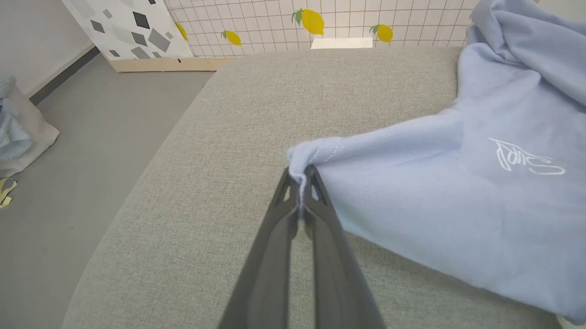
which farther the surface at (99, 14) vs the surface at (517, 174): the surface at (99, 14)
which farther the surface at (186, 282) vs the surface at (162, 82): the surface at (162, 82)
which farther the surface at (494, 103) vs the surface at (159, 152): the surface at (159, 152)
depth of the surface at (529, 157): 18.0cm
